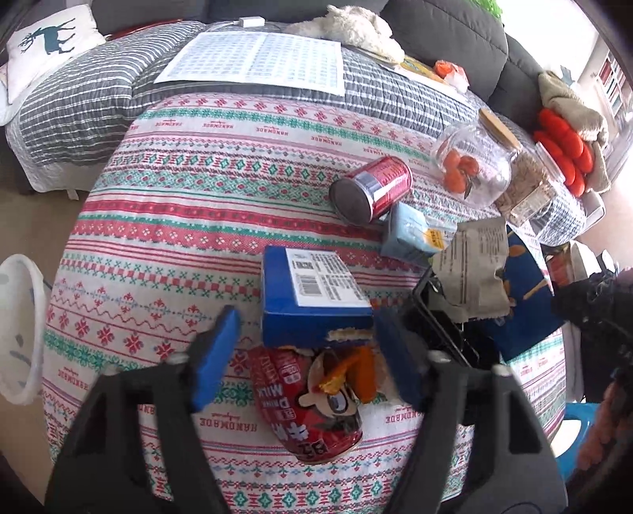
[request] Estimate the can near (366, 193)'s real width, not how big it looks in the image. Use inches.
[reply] 1.9 inches.
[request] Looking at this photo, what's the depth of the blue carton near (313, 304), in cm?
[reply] 11.8 centimeters.
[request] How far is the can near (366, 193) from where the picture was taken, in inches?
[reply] 7.8 inches.
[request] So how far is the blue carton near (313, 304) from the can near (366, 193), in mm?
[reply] 119 millimeters.
